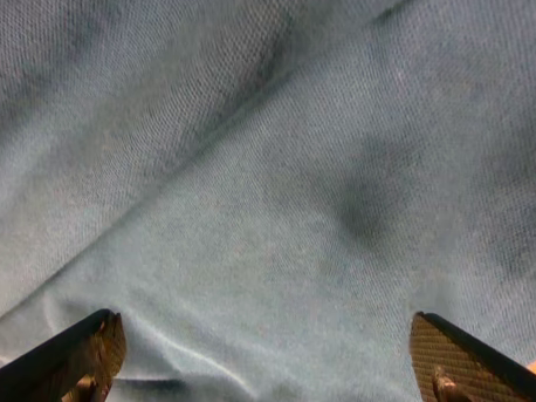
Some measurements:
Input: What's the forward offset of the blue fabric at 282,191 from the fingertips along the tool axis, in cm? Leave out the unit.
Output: 4.7
